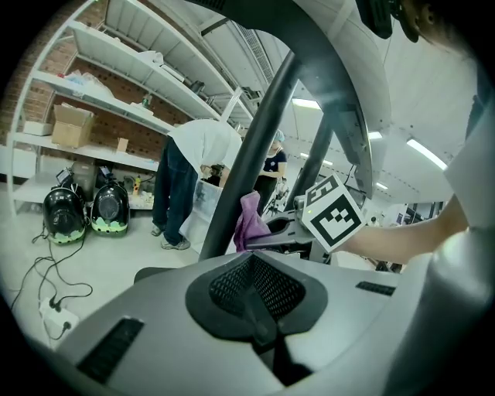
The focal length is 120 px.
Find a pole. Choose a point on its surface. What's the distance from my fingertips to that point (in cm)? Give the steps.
Where the fingertips would meet: at (257, 247), depth ≈ 11.0 cm
Pole: at (255, 147), depth ≈ 18.5 cm
Ahead = object depth − fingertip depth = 18.5 − 11.0 = 7.5 cm
Right of the fingertips ≈ 0.2 cm
Down from the fingertips ≈ -13.1 cm
Total distance = √(ahead² + right² + down²) = √(7.5² + 0.2² + (-13.1)²) = 15.1 cm
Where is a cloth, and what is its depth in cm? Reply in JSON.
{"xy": [249, 220], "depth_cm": 19.4}
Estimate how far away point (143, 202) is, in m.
1.001
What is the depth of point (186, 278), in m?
0.060
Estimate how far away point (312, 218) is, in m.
0.123
